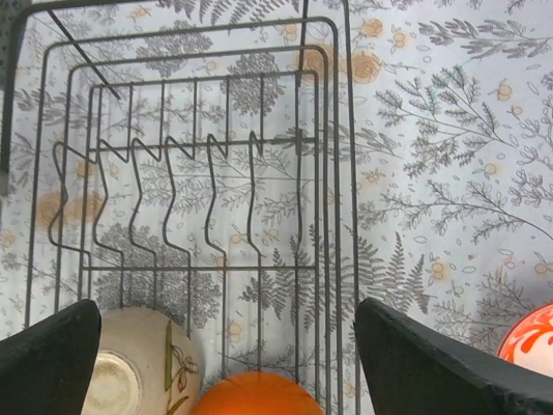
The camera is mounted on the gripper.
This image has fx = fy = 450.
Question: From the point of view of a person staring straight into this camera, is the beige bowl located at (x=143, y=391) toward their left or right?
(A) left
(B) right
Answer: B

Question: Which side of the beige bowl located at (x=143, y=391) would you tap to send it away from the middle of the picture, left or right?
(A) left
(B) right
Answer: B

